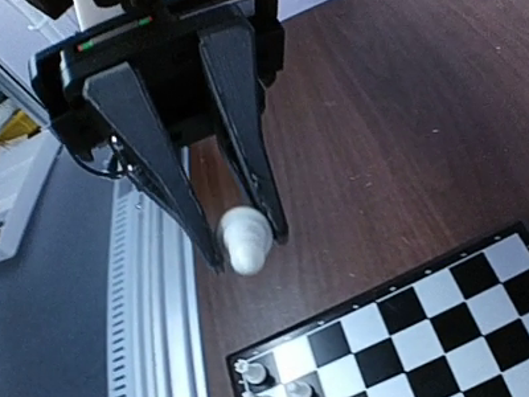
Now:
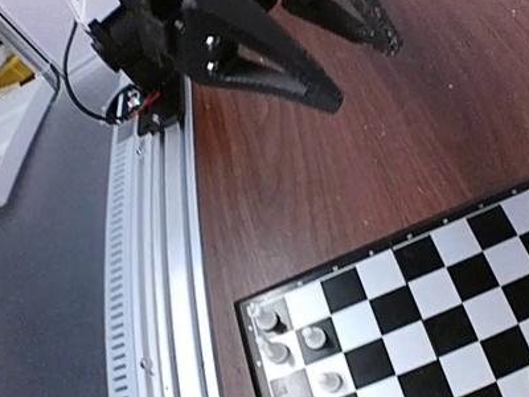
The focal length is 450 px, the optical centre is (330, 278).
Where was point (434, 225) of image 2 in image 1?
[417, 276]
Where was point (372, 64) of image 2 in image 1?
[358, 112]
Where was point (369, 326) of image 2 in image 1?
[354, 379]
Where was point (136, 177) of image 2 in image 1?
[136, 232]
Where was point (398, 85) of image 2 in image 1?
[384, 133]
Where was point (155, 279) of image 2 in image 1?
[154, 333]
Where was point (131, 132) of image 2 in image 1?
[130, 188]
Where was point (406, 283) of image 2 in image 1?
[389, 336]
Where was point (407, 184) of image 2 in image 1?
[393, 235]
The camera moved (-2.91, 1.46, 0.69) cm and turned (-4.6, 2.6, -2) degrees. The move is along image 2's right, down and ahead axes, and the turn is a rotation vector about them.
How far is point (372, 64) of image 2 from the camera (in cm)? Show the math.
Same point in image 1: (358, 112)
Lens distortion: too large to triangulate
Estimated depth ≈ 46.1 cm
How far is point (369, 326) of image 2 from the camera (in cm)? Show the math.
Same point in image 1: (354, 379)
Lens distortion: small
Corrected for the turn = (354, 379) rotated by (4.6, -2.6, 2) degrees = (330, 342)
Disparity in x = 330 - 369 = -39 px
Pixels from centre = 330 - 330 = 0 px
Depth = (focal length · move right - pixels from centre · move ahead) / disparity = (450 · (-2.91) - 0 · 0.69) / (-39) = (-1309.5 - 0) / (-39) = -1309.5 / (-39) = 33.6 cm
